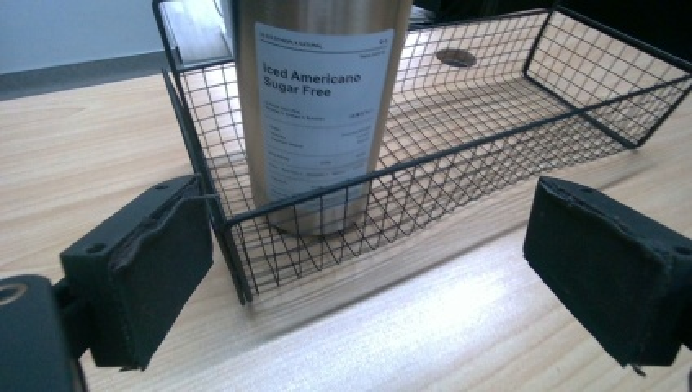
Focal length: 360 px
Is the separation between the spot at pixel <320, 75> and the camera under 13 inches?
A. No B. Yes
B
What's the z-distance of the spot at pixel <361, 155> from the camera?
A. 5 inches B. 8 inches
B
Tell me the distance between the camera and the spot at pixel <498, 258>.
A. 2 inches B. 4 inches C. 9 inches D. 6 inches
C
